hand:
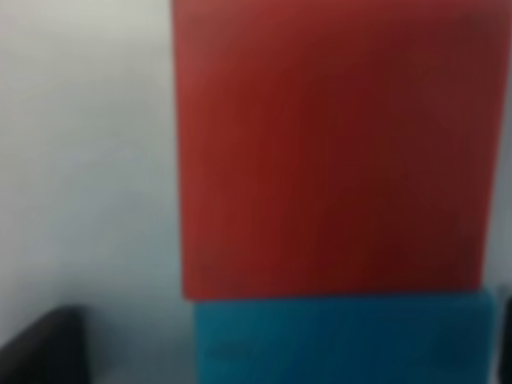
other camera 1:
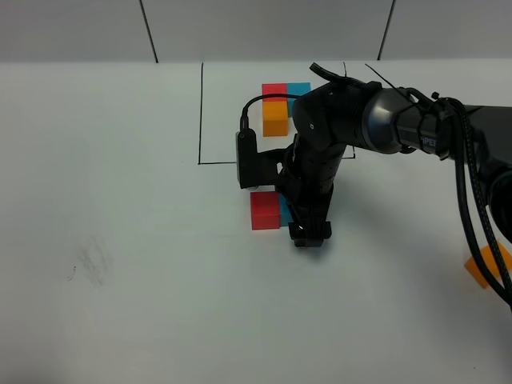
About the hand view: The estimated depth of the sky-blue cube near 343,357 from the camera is 0.111 meters.
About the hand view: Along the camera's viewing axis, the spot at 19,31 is 0.104 meters out.
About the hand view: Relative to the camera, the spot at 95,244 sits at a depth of 0.116 meters.
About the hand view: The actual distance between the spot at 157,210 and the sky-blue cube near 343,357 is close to 0.046 meters.
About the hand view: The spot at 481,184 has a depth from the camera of 0.111 meters.
